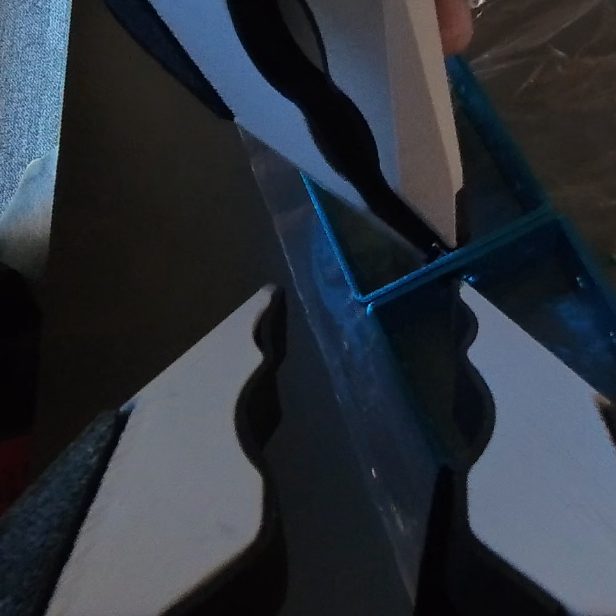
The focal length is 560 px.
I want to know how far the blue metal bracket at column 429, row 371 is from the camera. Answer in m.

0.162 m

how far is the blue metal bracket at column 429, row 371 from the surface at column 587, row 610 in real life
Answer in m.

0.106 m

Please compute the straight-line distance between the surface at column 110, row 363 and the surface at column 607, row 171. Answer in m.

0.175 m

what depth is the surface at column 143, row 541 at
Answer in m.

0.072 m

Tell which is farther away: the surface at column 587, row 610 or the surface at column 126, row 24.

the surface at column 126, row 24

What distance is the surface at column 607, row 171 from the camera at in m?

0.161 m

